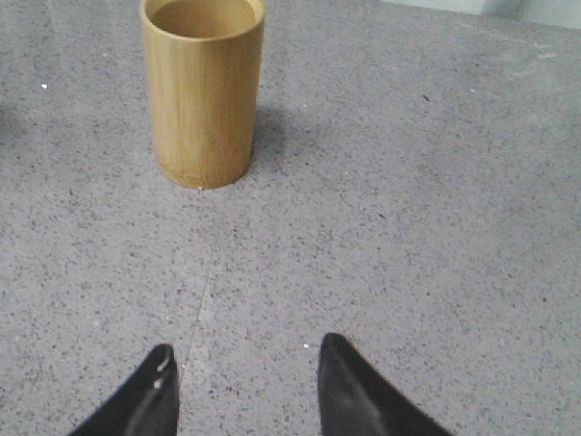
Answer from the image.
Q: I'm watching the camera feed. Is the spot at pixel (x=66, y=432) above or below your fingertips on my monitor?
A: The spot at pixel (x=66, y=432) appears below the fingertips in the camera image.
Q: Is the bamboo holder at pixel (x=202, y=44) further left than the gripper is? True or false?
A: True.
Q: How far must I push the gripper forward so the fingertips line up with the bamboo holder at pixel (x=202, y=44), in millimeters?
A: Something like 230 millimeters.
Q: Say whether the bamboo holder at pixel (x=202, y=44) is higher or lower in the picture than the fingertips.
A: The bamboo holder at pixel (x=202, y=44) is higher in the picture.
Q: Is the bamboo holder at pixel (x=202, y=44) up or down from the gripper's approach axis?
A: Shift up.
